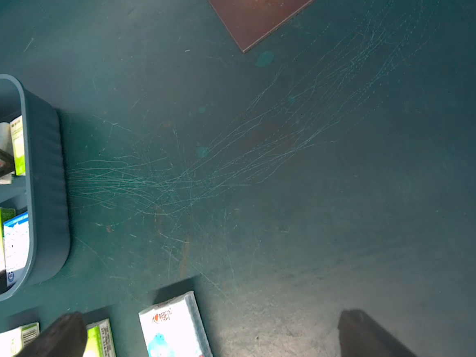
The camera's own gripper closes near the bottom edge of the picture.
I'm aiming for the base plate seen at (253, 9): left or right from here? right
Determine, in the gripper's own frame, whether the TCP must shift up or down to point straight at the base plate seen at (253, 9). up
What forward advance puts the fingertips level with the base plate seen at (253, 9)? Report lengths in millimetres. 306
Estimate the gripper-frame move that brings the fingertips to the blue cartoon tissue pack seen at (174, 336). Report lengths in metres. 0.030 left, 0.151 down, 0.106 forward
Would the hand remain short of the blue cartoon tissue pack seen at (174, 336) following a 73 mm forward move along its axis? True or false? True.
